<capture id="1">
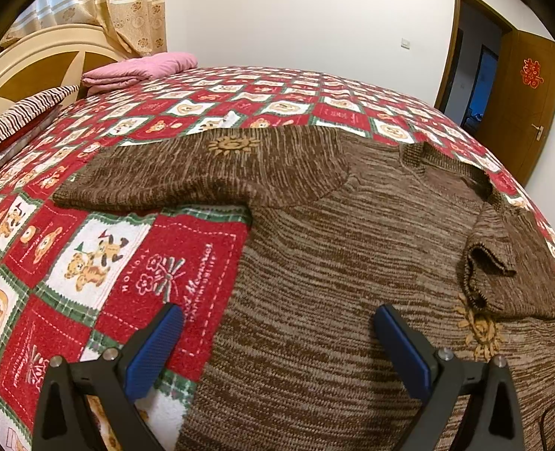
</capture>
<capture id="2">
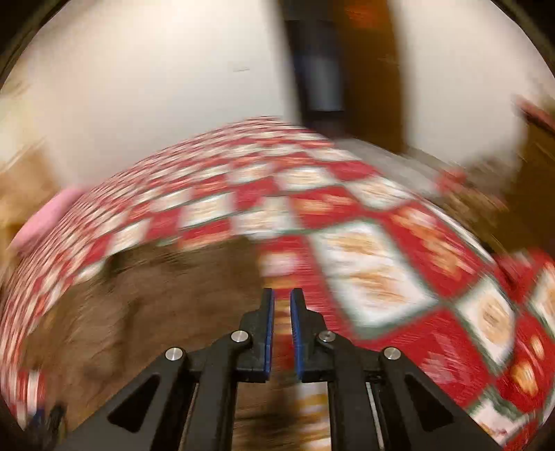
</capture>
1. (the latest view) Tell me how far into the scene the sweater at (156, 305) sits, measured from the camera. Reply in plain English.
0.214m, roughly.
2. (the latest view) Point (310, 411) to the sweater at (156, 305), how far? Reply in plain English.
That's roughly 0.198m.
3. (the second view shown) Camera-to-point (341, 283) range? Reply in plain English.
The depth is 0.199m.
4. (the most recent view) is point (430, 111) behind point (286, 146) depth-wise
Yes
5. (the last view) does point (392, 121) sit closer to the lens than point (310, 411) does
No
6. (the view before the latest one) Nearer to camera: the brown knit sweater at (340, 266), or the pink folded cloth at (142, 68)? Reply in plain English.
I'd say the brown knit sweater.
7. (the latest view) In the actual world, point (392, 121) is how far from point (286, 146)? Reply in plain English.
The distance is about 1.870m.
